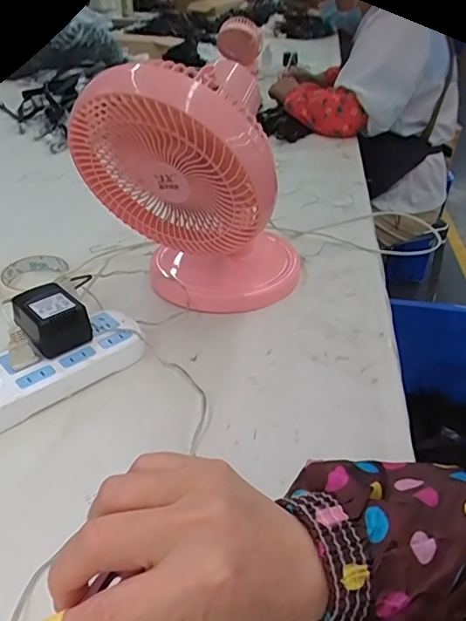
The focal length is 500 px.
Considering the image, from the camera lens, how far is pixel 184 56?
1881 mm

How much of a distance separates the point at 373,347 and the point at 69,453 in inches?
12.48

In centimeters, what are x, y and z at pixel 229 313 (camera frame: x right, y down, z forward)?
(-0.5, 0.4, 57.2)

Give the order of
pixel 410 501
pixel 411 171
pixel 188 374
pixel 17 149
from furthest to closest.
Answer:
pixel 411 171, pixel 17 149, pixel 188 374, pixel 410 501

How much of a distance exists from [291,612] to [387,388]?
300 mm

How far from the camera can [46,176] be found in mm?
918

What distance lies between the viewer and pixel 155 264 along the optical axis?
64.5 centimetres

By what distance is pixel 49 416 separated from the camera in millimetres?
462

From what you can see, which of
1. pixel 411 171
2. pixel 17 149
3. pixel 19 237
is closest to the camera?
pixel 19 237

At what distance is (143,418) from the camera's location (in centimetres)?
46.3

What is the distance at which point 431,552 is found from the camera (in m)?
0.24

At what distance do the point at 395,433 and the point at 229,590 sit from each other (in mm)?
296

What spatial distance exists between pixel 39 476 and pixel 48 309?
0.15 metres

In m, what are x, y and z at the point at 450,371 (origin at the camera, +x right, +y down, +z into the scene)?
(0.526, 0.147, 1.202)

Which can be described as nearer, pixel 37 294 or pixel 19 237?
pixel 37 294

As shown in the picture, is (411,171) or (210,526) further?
(411,171)

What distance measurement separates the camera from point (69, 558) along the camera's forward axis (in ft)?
0.62

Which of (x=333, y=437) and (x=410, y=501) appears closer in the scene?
(x=410, y=501)

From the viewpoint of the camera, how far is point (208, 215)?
20.42 inches

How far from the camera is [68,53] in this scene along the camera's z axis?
5.089 feet

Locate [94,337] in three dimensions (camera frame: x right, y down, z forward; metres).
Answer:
(-0.140, 0.027, 0.504)

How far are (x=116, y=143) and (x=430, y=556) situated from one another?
1.415ft

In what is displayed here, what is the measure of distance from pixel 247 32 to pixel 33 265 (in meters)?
1.37
